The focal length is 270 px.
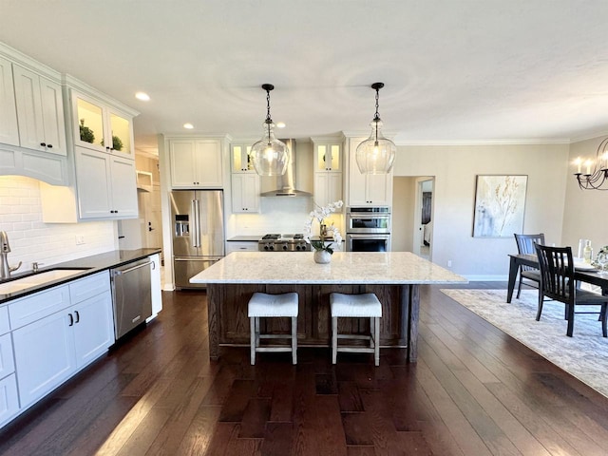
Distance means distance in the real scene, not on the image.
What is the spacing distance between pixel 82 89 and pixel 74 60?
0.55 metres

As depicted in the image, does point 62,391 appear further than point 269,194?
No

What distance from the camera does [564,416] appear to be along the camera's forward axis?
1944mm

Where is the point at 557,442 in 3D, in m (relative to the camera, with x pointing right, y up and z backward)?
(1.63, -1.38, -1.73)

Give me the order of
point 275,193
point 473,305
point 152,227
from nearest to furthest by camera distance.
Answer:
point 473,305 < point 275,193 < point 152,227

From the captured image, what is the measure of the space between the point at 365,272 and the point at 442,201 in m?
3.80

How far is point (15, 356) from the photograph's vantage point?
187 cm

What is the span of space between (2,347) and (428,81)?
13.3ft

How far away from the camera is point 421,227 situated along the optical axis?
7.17m

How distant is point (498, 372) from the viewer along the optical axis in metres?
2.46

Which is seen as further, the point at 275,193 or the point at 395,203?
the point at 395,203

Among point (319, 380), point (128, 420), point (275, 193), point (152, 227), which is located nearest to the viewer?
point (128, 420)

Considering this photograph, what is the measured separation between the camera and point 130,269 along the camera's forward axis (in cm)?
309

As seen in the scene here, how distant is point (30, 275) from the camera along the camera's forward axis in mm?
2467

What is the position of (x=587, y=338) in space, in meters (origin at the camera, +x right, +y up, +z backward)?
(3.20, -1.25, -3.04)

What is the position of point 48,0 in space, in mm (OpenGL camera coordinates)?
(-1558, 1390, -1645)

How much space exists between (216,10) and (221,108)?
1.83m

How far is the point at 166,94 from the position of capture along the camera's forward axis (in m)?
3.04

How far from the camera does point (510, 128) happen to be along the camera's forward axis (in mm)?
4477

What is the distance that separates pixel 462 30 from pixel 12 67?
11.6 feet

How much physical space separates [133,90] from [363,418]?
381 centimetres

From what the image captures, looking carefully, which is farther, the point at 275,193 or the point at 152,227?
the point at 152,227

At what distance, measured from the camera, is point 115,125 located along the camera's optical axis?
3.46 meters
